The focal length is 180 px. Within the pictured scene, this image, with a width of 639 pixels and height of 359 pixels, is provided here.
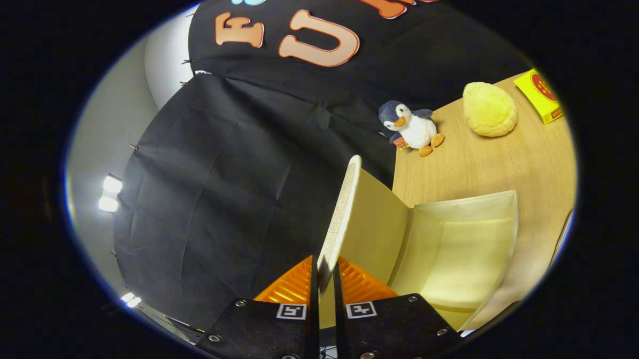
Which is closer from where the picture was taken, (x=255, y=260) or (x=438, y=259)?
(x=438, y=259)

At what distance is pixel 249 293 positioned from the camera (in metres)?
0.628

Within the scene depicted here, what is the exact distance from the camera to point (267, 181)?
0.792 metres

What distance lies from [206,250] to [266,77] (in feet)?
3.281

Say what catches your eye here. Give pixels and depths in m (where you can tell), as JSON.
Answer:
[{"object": "yellow-and-red packet", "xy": [540, 94]}, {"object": "open storage box", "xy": [500, 200]}, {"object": "light wooden table", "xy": [455, 168], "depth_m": 0.383}, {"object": "round yellow plush", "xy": [489, 108]}, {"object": "plush penguin", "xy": [412, 126], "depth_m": 0.455}]

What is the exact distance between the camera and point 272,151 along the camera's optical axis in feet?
2.705

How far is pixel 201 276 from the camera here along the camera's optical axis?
538 millimetres

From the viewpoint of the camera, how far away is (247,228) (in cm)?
70.7

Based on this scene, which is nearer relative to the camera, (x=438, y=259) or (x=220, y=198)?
(x=438, y=259)

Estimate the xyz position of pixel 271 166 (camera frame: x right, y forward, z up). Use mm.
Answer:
(-228, 811, 69)

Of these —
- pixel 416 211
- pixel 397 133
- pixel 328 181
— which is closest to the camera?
pixel 416 211

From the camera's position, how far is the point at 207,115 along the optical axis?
2.320 feet

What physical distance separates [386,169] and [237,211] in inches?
34.38

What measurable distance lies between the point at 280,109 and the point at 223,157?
16.03 inches

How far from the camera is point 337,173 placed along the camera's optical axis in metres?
0.957

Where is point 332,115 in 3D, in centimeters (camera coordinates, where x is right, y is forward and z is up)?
(7.1, 88.9, 39.6)

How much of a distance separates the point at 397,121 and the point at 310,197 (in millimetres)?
586

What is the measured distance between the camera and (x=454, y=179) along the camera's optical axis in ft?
1.231
